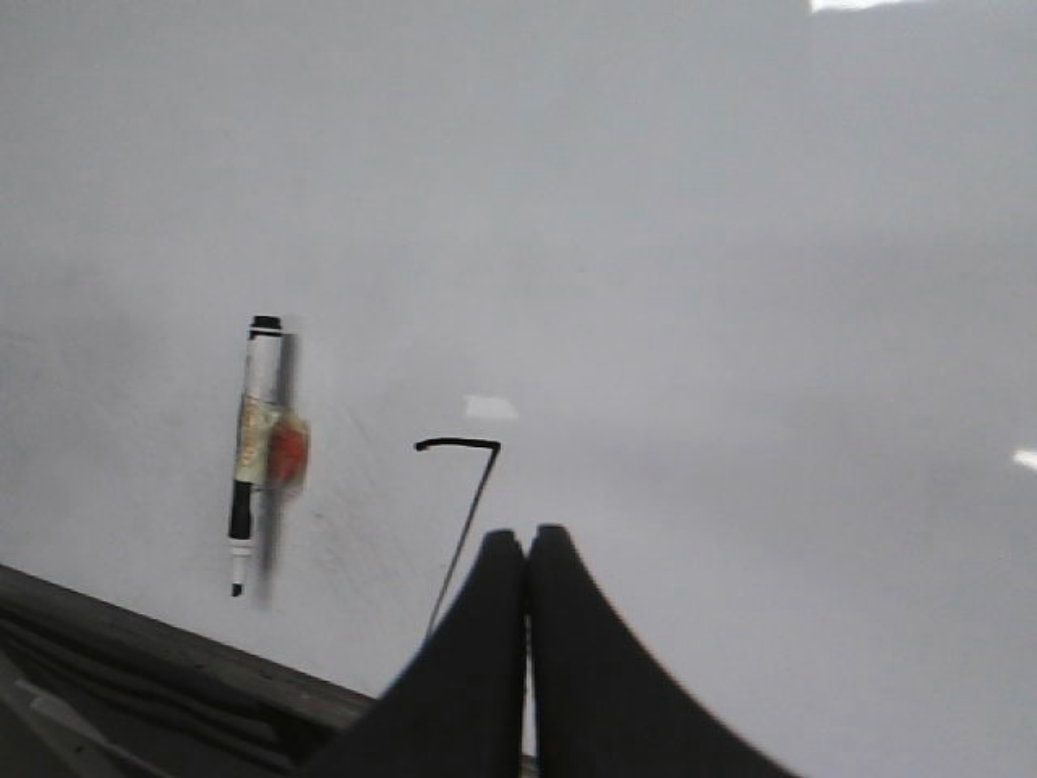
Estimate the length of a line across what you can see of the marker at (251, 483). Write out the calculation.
Physical size ≈ 13.8 cm
Opposite edges: (239, 596), (270, 316)
Size in the image = √((270 - 239)² + (596 - 316)²) = 282 px
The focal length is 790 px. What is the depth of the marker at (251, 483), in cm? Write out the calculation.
Distance from the camera = focal length · physical size / size in the image = 790 · 13.8 / 282 = 38.7 cm
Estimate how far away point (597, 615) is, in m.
0.087
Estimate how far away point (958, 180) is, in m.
0.264
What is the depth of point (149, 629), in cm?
45.4
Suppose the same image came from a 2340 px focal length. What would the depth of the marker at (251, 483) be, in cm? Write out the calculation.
Distance from the camera = focal length · physical size / size in the image = 2340 · 13.8 / 282 = 114.5 cm
